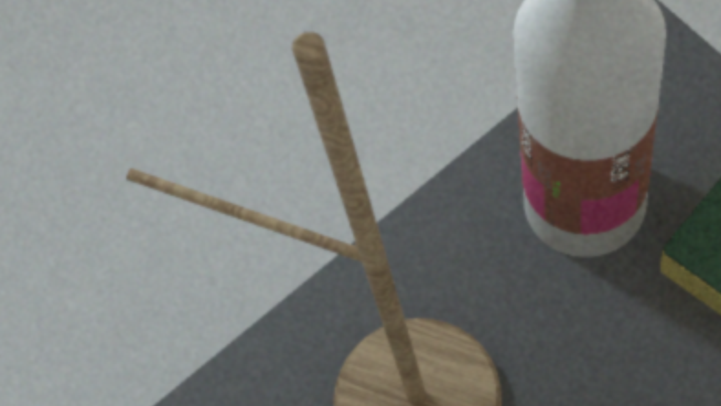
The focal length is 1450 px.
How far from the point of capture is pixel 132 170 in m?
0.791

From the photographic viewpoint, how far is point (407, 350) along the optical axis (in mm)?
878

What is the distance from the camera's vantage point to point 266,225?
0.773 metres

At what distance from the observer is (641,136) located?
87.7 centimetres

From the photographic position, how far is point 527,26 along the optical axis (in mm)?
816

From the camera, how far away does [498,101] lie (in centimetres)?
184.8

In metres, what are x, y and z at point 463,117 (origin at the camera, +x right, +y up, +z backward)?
(0.132, 0.108, -1.844)

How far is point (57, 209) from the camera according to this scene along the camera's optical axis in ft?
6.113

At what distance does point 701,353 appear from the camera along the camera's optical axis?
3.213ft

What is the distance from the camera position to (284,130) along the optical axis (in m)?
1.869
